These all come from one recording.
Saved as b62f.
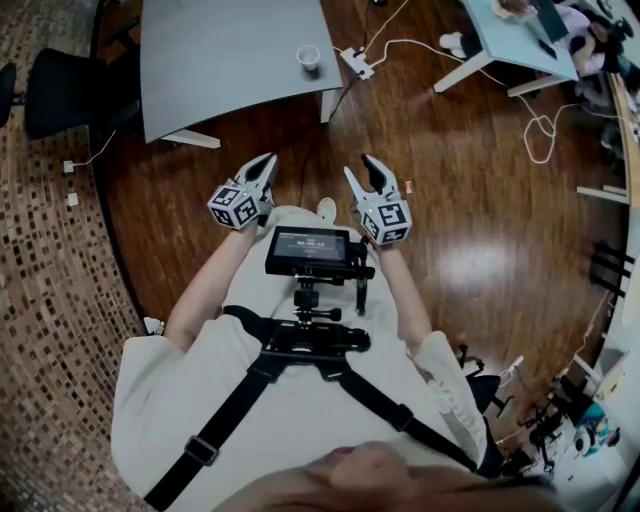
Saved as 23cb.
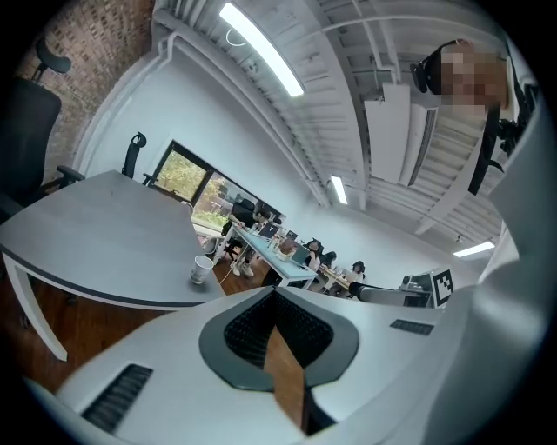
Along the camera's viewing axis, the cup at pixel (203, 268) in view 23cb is 0.4m out.
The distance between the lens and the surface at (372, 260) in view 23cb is 2.8m.
